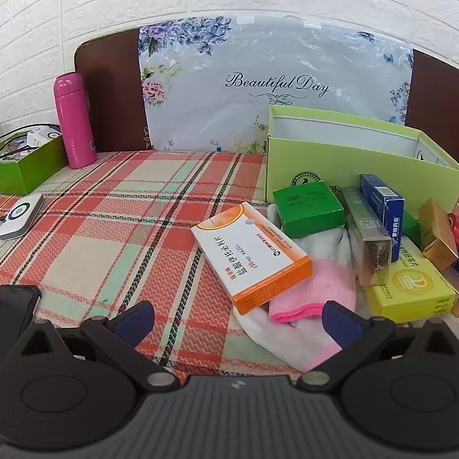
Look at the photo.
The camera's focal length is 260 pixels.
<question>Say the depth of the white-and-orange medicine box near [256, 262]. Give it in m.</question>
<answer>0.203 m</answer>
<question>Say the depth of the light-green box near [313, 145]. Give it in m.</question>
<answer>0.261 m</answer>
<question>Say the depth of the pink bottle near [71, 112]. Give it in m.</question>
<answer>0.380 m</answer>
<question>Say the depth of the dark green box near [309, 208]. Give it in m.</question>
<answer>0.244 m</answer>
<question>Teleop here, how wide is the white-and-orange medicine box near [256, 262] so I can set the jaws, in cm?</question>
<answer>6.5 cm</answer>
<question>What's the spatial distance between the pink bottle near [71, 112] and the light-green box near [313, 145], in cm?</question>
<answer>43.4 cm</answer>
